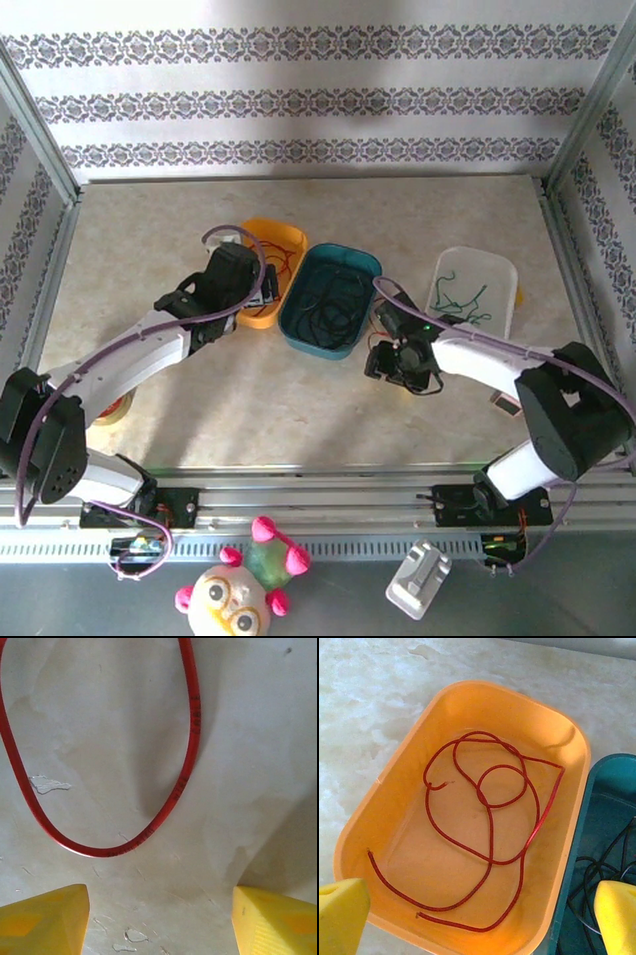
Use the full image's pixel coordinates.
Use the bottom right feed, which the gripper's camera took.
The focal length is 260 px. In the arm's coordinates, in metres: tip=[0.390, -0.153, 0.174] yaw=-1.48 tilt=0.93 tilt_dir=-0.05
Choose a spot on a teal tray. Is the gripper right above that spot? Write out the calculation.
Teal tray: at (623, 790)
Where the gripper would land: (447, 913)
Error right in the image ≈ 0.189 m
Error up in the image ≈ 0.131 m
Image right, in the arm's axes = (cos(yaw), sin(yaw)) = (cos(-1.48), sin(-1.48)) = (0.091, -0.996)
Image up, in the arm's axes = (-sin(yaw), cos(yaw)) = (0.996, 0.091)
Move = error right · image right + error up · image up = 0.189 · (0.091, -0.996) + 0.131 · (0.996, 0.091) = (0.148, -0.176) m
New position = tip + move = (0.390, -0.153) + (0.148, -0.176) = (0.538, -0.329) m
Distance to move = √(0.148² + (-0.176)²) = 0.230 m
Lined up (within 0.02 m)? 0.230 ≥ 0.02, so no
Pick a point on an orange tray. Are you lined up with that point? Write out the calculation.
Orange tray: at (398, 790)
Where the gripper would land: (447, 913)
Error right in the image ≈ -0.055 m
Error up in the image ≈ 0.101 m
Image right, in the arm's axes = (cos(yaw), sin(yaw)) = (cos(-1.48), sin(-1.48)) = (0.091, -0.996)
Image up, in the arm's axes = (-sin(yaw), cos(yaw)) = (0.996, 0.091)
Move = error right · image right + error up · image up = -0.055 · (0.091, -0.996) + 0.101 · (0.996, 0.091) = (0.096, 0.064) m
New position = tip + move = (0.390, -0.153) + (0.096, 0.064) = (0.486, -0.089) m
Distance to move = √(0.096² + 0.064²) = 0.115 m
Lined up (within 0.02 m)? 0.115 ≥ 0.02, so no
